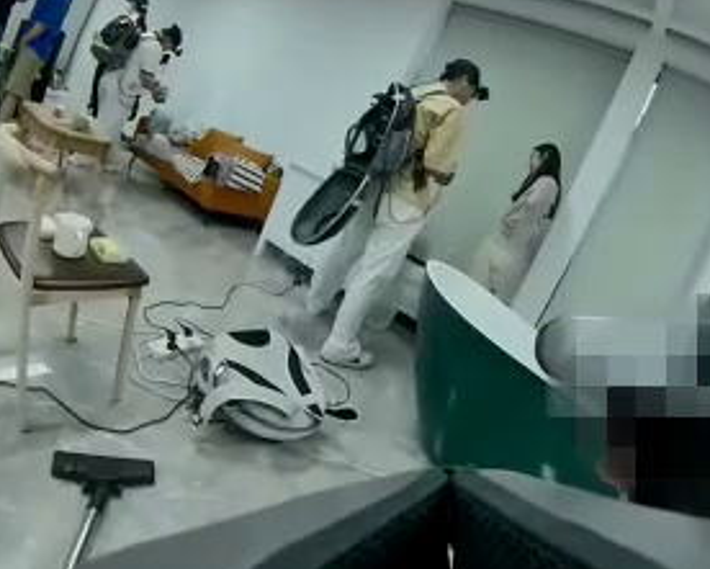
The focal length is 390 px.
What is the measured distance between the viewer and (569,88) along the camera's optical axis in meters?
2.354

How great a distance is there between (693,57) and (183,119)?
5.071 metres

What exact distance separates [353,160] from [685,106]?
7.518 ft

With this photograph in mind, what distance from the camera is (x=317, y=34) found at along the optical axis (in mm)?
3417

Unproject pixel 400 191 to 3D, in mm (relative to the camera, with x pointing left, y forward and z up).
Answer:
(-211, 1866, 454)

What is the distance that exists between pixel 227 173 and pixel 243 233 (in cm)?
60.1

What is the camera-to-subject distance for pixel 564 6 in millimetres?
2223

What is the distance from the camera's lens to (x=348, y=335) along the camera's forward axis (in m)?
1.975

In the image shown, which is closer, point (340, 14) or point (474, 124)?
point (474, 124)

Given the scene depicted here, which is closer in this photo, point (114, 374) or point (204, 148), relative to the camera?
point (114, 374)

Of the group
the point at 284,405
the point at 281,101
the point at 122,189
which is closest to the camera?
the point at 284,405

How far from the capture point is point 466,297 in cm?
165.9

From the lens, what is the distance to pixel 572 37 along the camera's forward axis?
2.316 meters

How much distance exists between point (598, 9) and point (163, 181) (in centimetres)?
431.5

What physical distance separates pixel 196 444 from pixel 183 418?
0.113 meters

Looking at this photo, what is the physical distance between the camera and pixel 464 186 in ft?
9.199

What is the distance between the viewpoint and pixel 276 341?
56.53 inches

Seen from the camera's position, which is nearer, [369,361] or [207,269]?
[369,361]

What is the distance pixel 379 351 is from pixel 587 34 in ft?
8.831

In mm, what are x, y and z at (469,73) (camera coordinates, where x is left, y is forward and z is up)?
(-539, 1753, 1075)

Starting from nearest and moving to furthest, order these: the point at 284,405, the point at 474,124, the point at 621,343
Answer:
the point at 621,343 → the point at 284,405 → the point at 474,124

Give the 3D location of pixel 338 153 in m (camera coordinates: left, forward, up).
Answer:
(0.165, 3.258, 1.113)

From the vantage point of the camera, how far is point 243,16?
399.6cm
